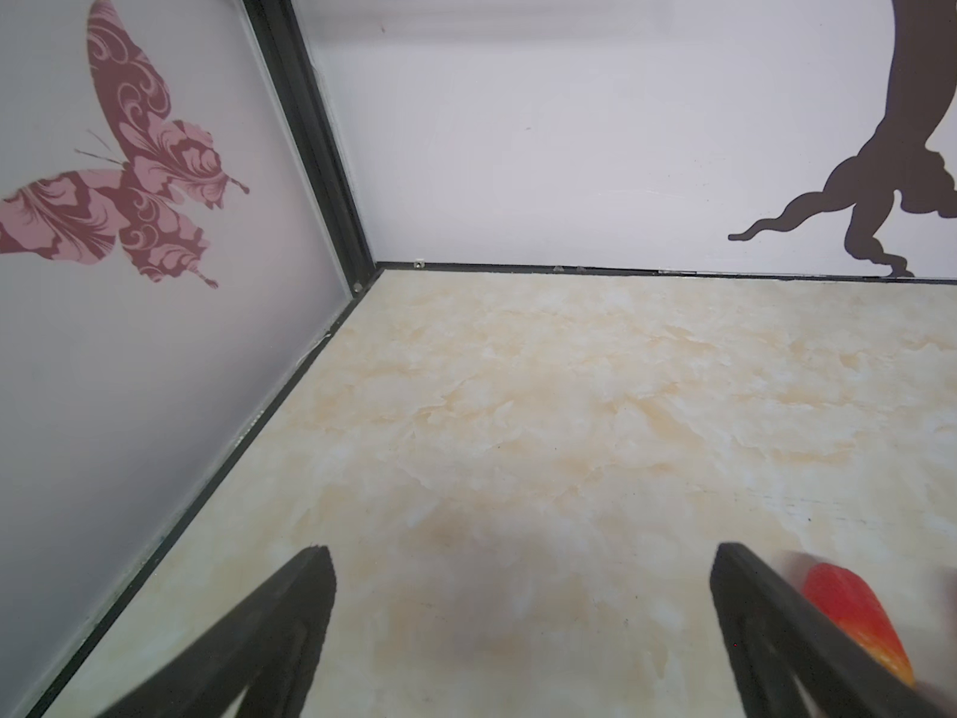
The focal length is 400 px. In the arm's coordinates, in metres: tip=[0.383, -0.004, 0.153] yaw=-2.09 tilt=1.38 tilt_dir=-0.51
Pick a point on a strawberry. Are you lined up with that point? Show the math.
Strawberry: pixel (852, 608)
Going straight down, the gripper lands: below the picture
Gap right in the picture ≈ 0.144 m
Gap up in the picture ≈ 0.028 m
Picture right, in the arm's axes = (cos(yaw), sin(yaw)) = (cos(-2.09), sin(-2.09)) = (-0.496, -0.868)
Picture up, in the arm's axes = (-sin(yaw), cos(yaw)) = (0.868, -0.496)
Move = gap right × picture right + gap up × picture up = 0.144 × (-0.496, -0.868) + 0.028 × (0.868, -0.496) = (-0.047, -0.139) m
Target = tip + move = (0.383, -0.004) + (-0.047, -0.139) = (0.336, -0.143) m
Length of the move = √((-0.047)² + (-0.139)²) = 0.147 m
Lined up (within 0.02 m)? 0.147 ≥ 0.02, so no
